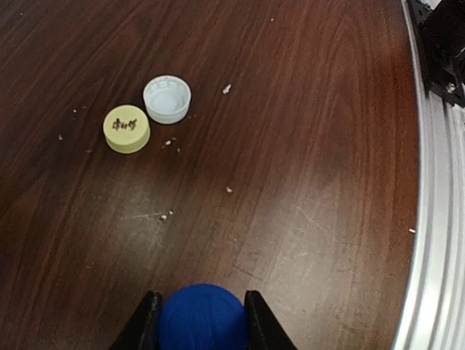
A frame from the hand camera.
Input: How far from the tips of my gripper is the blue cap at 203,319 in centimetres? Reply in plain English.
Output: The blue cap at 203,319 is 1.7 centimetres away.
